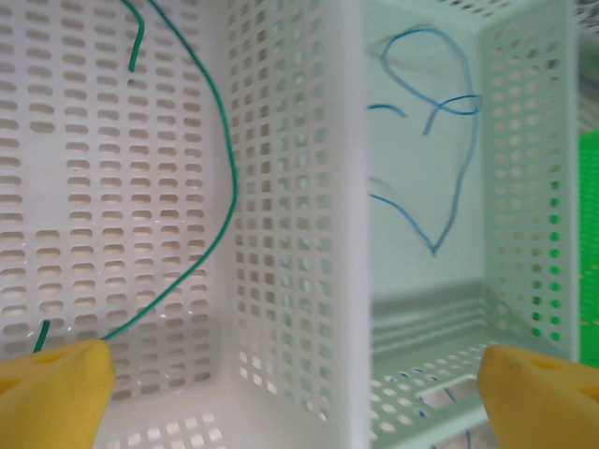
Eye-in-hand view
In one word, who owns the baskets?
Unknown
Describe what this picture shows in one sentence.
Two pale plastic baskets with holes in their sides sit next to each other, one holding a green strand and the other a blue one, with yellow gripper fingers at the lower edges of the view.
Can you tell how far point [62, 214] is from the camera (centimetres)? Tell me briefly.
Estimated at 19.6 centimeters.
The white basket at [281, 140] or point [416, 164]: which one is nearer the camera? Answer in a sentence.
The white basket at [281, 140] is nearer.
